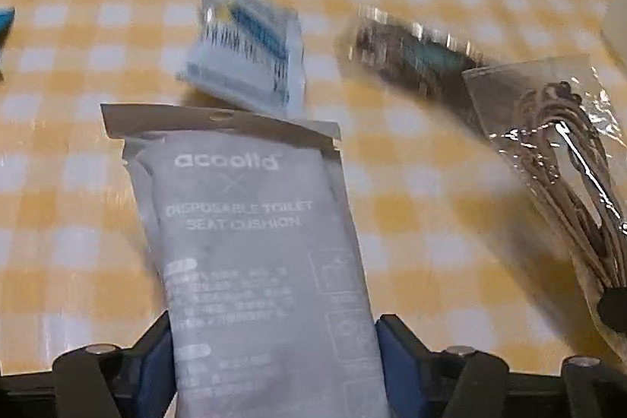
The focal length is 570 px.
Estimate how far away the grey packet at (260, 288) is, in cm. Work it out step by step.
Physical span ≈ 5.0 cm
Endpoints: (168, 305), (362, 270)
Apparent span = √((362 − 168)² + (305 − 270)²) = 197 px
Distance = focal length × physical span ÷ apparent span = 570 × 5.0 ÷ 197 = 14.5 cm
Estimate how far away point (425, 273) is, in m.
0.231
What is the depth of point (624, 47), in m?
0.323
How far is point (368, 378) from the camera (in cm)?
13.0
